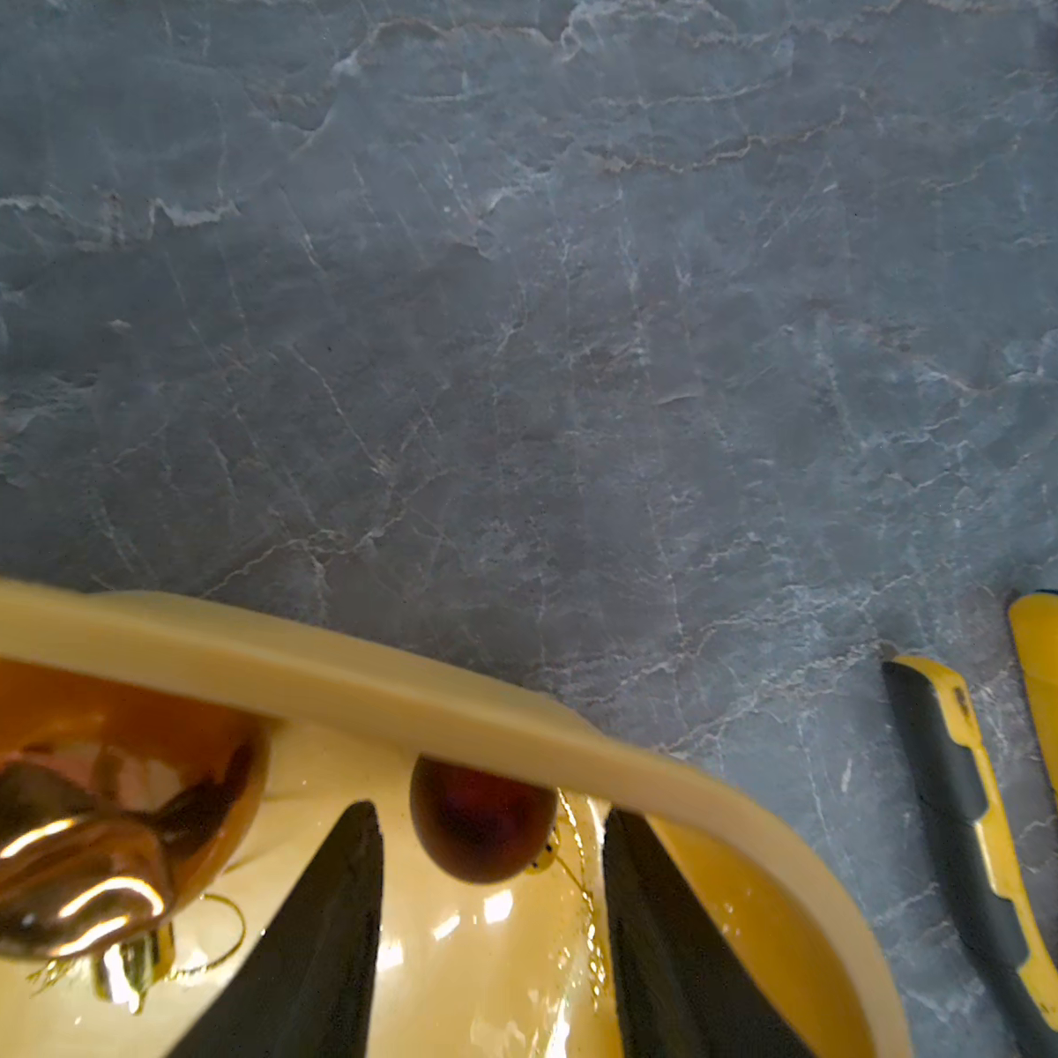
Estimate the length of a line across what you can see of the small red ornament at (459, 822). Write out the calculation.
Real size ≈ 2.5 cm
Edge pixels: (411, 810), (547, 846)
Size in pixels = √((547 - 411)² + (846 - 810)²) = 141 px
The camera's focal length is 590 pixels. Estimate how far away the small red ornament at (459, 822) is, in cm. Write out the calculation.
Distance from the camera = focal length × real size / size in pixels = 590 × 2.5 / 141 = 10.5 cm
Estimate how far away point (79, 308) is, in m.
0.113
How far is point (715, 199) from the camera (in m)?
0.133
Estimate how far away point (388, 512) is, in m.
0.123
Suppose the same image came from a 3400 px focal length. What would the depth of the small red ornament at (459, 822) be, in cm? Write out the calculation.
Distance from the camera = focal length × real size / size in pixels = 3400 × 2.5 / 141 = 60.3 cm
